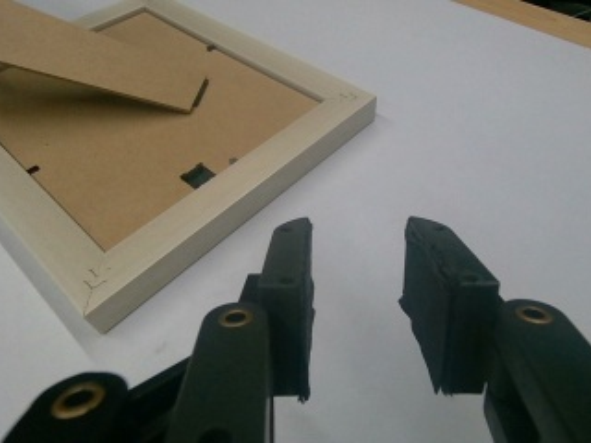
depth at pixel (423,163) ... 0.236 meters
depth at pixel (338,85) ... 0.258 meters
depth at pixel (48,207) ... 0.207 meters
depth at pixel (165,194) ... 0.213 meters
depth at pixel (431,338) ... 0.083 meters
depth at pixel (340,329) ... 0.176 meters
